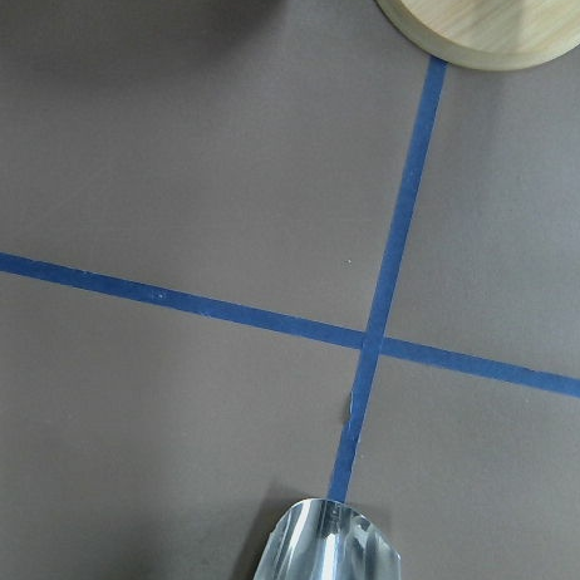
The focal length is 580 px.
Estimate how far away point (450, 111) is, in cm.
31.9
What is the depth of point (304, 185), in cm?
31.9
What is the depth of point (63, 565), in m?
0.321
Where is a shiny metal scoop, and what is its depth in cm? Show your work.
Pixel: (323, 547)
Edges: (268, 544), (388, 544)
Span in the image = 388 − 268 = 120 px
Actual span ≈ 6.8 cm
Distance from the camera = focal length × actual span / span in the image = 580 × 6.8 / 120 = 32.9 cm
